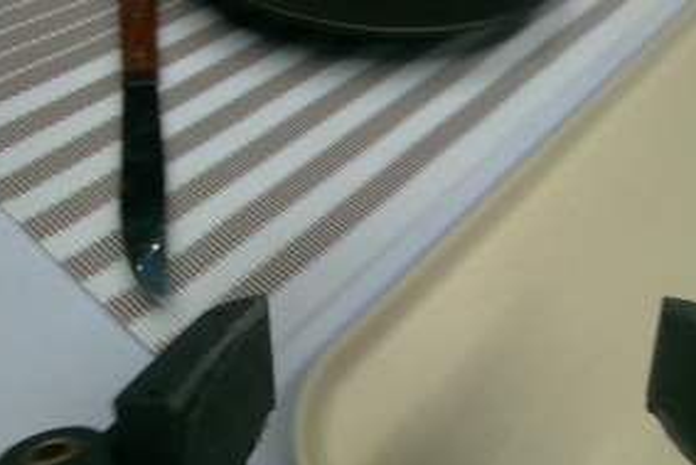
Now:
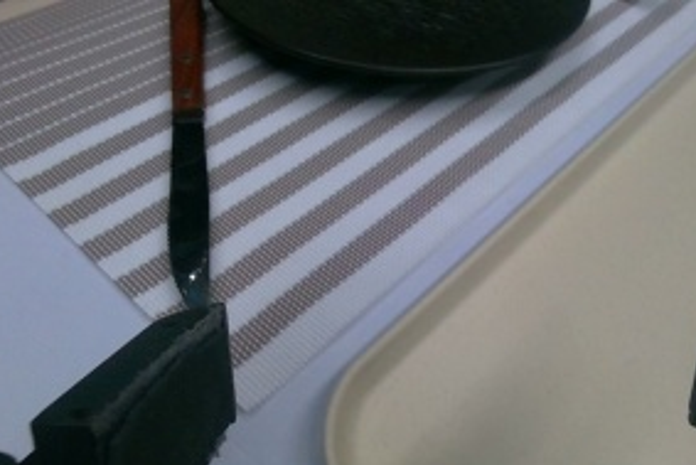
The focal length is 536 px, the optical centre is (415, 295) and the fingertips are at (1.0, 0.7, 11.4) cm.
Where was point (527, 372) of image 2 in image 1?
[506, 355]
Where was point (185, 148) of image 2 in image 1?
[138, 114]
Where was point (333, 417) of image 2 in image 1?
[303, 409]
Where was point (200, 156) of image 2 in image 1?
[154, 122]
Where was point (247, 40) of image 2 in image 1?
out of view
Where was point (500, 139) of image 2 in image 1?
[480, 105]
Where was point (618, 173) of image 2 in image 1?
[602, 143]
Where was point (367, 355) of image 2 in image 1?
[343, 340]
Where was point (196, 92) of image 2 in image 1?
[149, 51]
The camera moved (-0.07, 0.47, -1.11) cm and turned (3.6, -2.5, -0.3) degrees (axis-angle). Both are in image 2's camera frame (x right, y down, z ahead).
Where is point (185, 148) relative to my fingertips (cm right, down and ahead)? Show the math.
Same point in image 1: (138, 114)
Lens distortion: small, but the point shifts too little to triangulate reliably
Depth by eye ≈ 21.7 cm
Right of the camera = (x - centre x) · depth / focal length = (185 - 415) · 21.7 / 536 = -9.3 cm
Down from the camera = (y - centre y) · depth / focal length = (148 - 295) · 21.7 / 536 = -6.0 cm
Offset = (right, down, depth) - fingertips = (-9.3, -6.0, 21.7) - (1.0, 0.7, 11.4) = (-10.3, -6.7, 10.3) cm
Would the fingertips close on that exact spot? no
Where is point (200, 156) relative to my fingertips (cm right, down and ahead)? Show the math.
Same point in image 1: (154, 122)
Lens distortion: small
Without the rotation = (154, 122) rotated by (-3.6, 2.5, 0.3) degrees = (187, 160)
Parallax in x = 187 - 200 = -13 px
Pixels from centre = 187 - 415 = -228 px
Depth = (focal length · move right - pixels from centre · move ahead) / parallax = (536 · (-0.07) - (-228) · (-1.11)) / (-13) = (-37.52 - 253.08) / (-13) = -290.6 / (-13) = 22.4 cm
Right of the camera = (x - centre x) · depth / focal length = (200 - 415) · 22.4 / 536 = -9.0 cm
Down from the camera = (y - centre y) · depth / focal length = (156 - 295) · 22.4 / 536 = -5.8 cm
Offset = (right, down, depth) - fingertips = (-9.0, -5.8, 22.4) - (1.0, 0.7, 11.4) = (-10.0, -6.5, 11.0) cm
Would the fingertips close on that exact spot? no
